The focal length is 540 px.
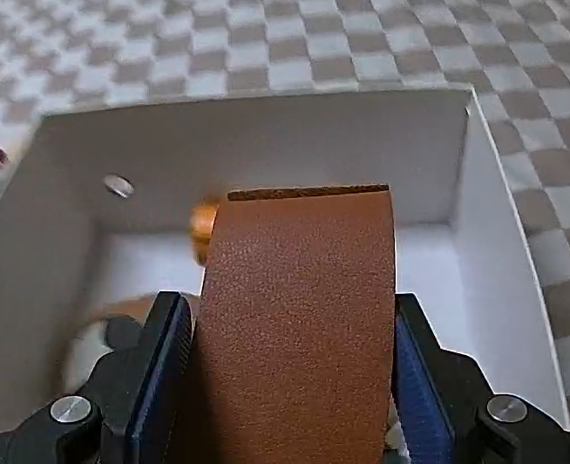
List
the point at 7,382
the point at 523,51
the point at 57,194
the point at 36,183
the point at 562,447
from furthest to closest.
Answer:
the point at 523,51, the point at 57,194, the point at 36,183, the point at 7,382, the point at 562,447

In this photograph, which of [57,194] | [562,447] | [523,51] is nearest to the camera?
[562,447]

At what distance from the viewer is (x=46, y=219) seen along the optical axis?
0.312 metres

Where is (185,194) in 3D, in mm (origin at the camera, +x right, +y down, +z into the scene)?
(-66, -24, 351)

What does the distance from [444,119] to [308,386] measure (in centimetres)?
22.5

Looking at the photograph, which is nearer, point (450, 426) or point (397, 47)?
point (450, 426)

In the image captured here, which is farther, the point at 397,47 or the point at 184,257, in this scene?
the point at 397,47

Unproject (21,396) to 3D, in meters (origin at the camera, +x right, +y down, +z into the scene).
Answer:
(-0.148, 0.097, 0.270)

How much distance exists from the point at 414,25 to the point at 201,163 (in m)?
0.304

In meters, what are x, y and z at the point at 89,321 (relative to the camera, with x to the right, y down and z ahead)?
(-0.120, 0.057, 0.316)

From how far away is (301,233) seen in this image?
0.121 meters

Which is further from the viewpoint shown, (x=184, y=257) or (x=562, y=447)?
(x=184, y=257)

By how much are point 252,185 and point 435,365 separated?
0.256 meters

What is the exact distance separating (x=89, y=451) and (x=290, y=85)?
0.428 m

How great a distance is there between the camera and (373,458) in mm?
100

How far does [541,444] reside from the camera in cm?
7.0

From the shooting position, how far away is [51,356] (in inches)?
12.07

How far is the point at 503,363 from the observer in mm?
240

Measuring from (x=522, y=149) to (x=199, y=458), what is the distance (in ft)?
1.205

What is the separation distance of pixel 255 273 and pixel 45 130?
24.6 cm

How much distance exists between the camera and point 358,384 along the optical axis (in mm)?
105

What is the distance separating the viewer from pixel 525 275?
20.9 centimetres

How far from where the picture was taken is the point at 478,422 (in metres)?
0.078
